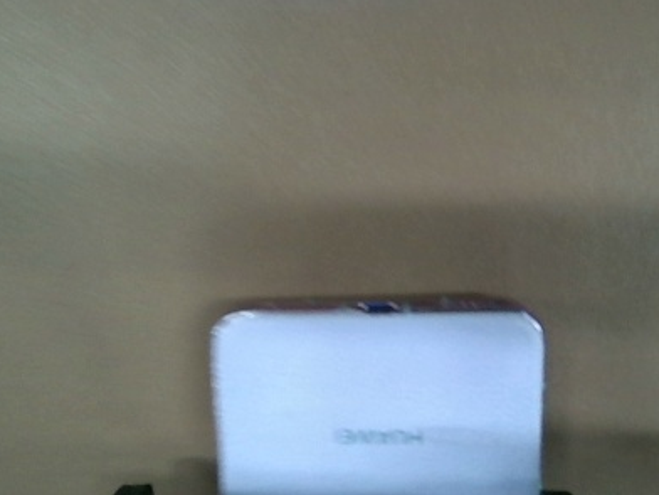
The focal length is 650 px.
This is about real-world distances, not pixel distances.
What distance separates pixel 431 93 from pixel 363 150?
0.02 meters

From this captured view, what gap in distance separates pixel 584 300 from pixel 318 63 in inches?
3.43

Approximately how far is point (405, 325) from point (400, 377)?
1.2 cm

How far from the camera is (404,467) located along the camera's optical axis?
5.87 inches

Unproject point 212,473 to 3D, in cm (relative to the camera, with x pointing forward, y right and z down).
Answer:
(17.0, -3.0, 5.9)

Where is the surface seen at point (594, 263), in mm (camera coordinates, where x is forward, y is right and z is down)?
(156, 66, 4)

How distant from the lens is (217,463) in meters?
0.17

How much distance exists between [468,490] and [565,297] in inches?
2.09

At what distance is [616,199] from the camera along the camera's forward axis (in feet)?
0.51

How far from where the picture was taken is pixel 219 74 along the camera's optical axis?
0.16 meters

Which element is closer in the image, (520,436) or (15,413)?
(520,436)

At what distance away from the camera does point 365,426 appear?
5.85 inches

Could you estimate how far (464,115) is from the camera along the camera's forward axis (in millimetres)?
154

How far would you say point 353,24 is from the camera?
15.3 cm

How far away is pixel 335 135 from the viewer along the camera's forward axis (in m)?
0.16

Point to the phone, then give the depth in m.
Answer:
[379, 479], 0.150 m
